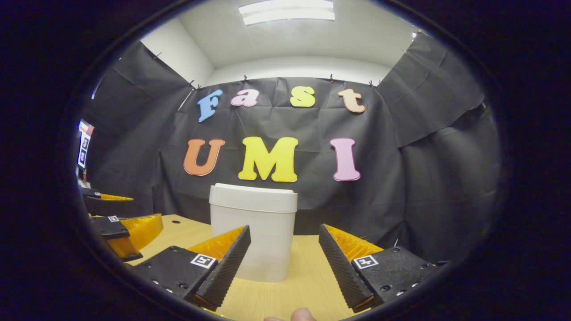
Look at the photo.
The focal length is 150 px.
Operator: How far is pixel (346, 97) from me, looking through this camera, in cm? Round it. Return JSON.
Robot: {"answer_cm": 89}
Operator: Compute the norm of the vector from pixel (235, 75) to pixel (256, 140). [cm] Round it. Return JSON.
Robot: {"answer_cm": 148}
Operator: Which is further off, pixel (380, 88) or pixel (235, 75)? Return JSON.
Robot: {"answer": "pixel (235, 75)"}
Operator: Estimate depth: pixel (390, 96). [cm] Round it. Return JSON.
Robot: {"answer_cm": 72}
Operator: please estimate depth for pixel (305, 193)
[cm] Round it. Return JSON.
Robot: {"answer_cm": 77}
